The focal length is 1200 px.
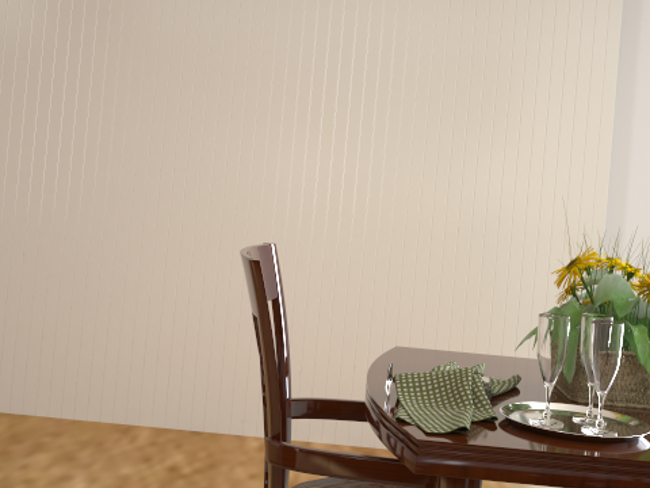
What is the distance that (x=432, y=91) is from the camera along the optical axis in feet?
15.1

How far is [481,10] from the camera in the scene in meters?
4.58

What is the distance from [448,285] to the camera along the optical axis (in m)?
4.66

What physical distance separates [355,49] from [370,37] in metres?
0.07

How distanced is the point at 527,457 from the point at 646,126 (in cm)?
340

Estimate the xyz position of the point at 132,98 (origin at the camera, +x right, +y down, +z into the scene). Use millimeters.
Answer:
(-755, -569, 4639)

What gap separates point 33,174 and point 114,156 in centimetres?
33

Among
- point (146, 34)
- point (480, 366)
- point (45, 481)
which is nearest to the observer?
point (480, 366)

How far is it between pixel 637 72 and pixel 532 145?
51cm

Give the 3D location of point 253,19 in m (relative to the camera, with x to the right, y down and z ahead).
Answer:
(-0.28, -0.87, 4.60)

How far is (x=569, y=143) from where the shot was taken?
4.61 metres

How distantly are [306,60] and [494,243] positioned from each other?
101 cm

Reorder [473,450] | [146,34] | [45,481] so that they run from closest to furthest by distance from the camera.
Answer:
[473,450], [45,481], [146,34]

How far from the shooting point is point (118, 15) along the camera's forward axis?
4615 mm

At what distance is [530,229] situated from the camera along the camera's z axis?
4636mm

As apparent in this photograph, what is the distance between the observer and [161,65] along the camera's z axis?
15.2 ft

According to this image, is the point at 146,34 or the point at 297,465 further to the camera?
the point at 146,34

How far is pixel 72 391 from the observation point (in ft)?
15.5

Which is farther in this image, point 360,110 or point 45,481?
point 360,110

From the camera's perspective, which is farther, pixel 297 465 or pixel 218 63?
pixel 218 63

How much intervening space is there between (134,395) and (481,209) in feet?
5.00

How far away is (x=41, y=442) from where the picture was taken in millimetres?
4344

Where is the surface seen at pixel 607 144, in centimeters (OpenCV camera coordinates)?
(109, -38, 461)
